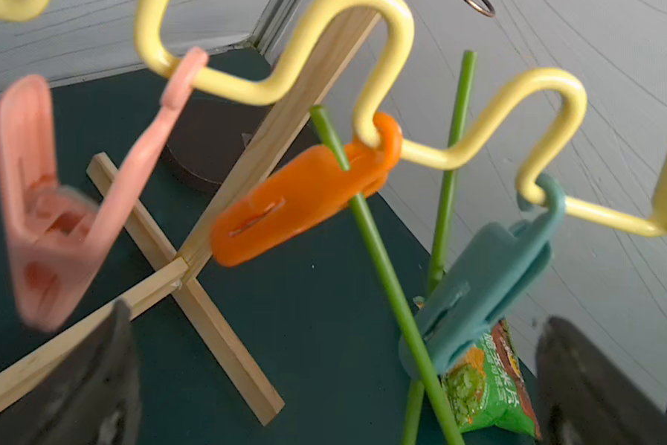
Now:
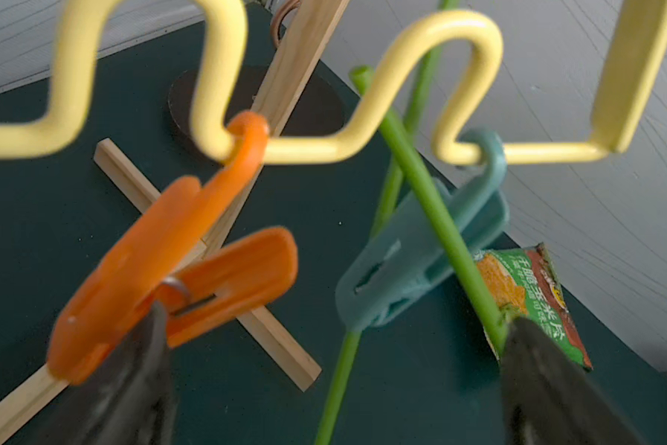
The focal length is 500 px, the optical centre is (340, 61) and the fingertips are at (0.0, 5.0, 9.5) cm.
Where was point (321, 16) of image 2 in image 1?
[329, 64]
